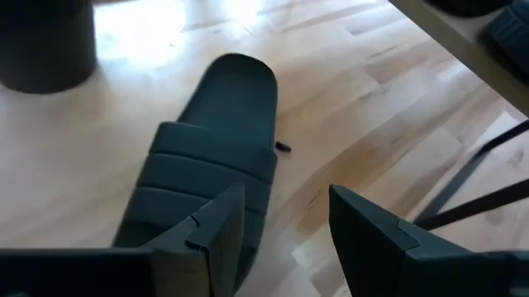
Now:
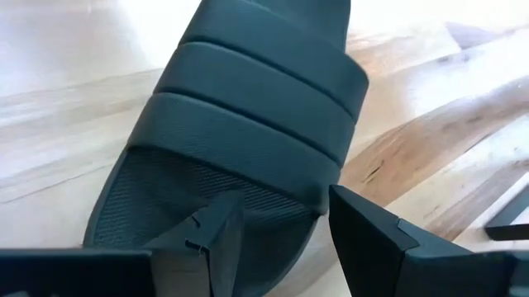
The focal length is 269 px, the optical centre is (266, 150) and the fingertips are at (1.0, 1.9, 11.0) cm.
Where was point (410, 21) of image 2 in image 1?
[332, 74]
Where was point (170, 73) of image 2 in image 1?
[144, 175]
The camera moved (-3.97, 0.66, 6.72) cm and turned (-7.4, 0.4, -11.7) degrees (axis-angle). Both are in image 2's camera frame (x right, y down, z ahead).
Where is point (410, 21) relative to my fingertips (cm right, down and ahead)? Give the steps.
Same point in image 1: (332, 74)
Lens distortion: small
With the camera's turn undone = (332, 74) rotated by (7.4, -0.4, 11.7) degrees = (351, 51)
Shift in x = 351 - 410 = -59 px
Pixels from centre = 351 - 266 = 85 px
Depth = (focal length * move right - pixels from centre * move ahead) / shift = (269 * (-3.97) - 85 * 6.72) / (-59) = (-1067.93 - 571.2) / (-59) = -1639.13 / (-59) = 27.8 cm
Right of the camera ≈ 15.1 cm
Down from the camera ≈ -13.6 cm
Offset = (right, down, depth) - fingertips = (15.1, -13.6, 27.8) - (1.0, 1.9, 11.0) = (14.1, -15.5, 16.8) cm
Would the fingertips close on that exact spot? no
